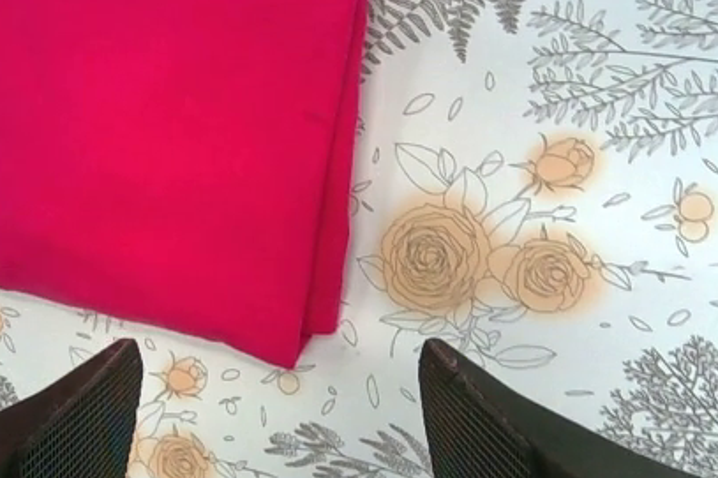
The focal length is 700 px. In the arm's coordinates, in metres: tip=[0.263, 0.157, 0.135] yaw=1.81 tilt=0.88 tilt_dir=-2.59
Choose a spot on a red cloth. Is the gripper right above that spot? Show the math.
Red cloth: at (117, 36)
Spot straight below the gripper: (393, 301)
Offset right in the picture ~ -0.110 m
Offset up in the picture ~ 0.105 m
Picture right, in the arm's axes = (cos(yaw), sin(yaw)) = (cos(1.81), sin(1.81)) = (-0.237, 0.972)
Picture up, in the arm's axes = (-sin(yaw), cos(yaw)) = (-0.972, -0.237)
Move = offset right * picture right + offset up * picture up = -0.110 * (-0.237, 0.972) + 0.105 * (-0.972, -0.237) = (-0.076, -0.132) m
New position = tip + move = (0.263, 0.157) + (-0.076, -0.132) = (0.187, 0.025) m
Distance to move = sqrt((-0.076)**2 + (-0.132)**2) = 0.152 m
Lined up (within 0.02 m)? 0.152 >= 0.02, so no
